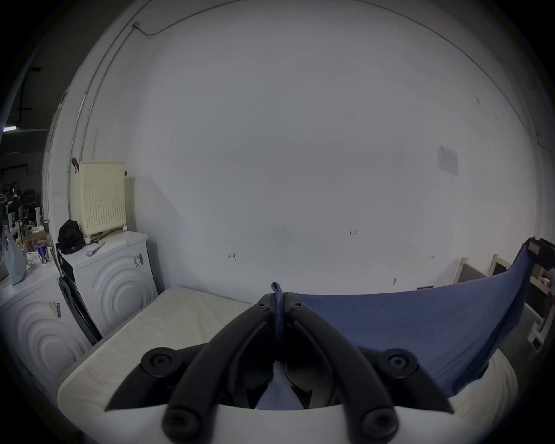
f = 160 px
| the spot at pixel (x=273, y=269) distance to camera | 35 inches |
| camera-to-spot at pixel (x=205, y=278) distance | 38 inches |
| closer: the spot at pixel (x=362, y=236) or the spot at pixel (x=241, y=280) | The spot at pixel (x=362, y=236) |
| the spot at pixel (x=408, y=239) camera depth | 29 inches |
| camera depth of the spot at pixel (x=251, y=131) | 30 inches |
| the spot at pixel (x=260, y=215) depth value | 33 inches |
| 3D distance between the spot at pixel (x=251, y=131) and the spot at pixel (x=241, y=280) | 33 inches |
